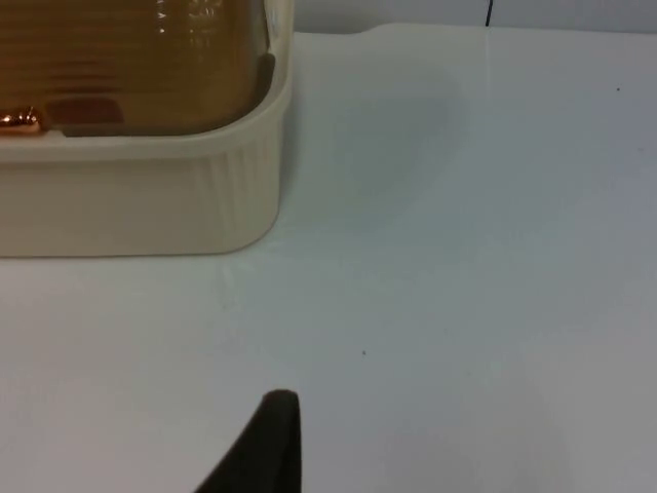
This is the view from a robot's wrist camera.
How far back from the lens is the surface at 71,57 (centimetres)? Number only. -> 39.0
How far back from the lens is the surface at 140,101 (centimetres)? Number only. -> 39.5
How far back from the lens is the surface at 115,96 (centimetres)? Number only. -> 39.4
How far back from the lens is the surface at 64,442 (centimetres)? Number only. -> 40.5
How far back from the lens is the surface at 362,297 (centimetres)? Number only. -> 47.7
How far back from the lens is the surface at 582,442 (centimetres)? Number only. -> 40.0
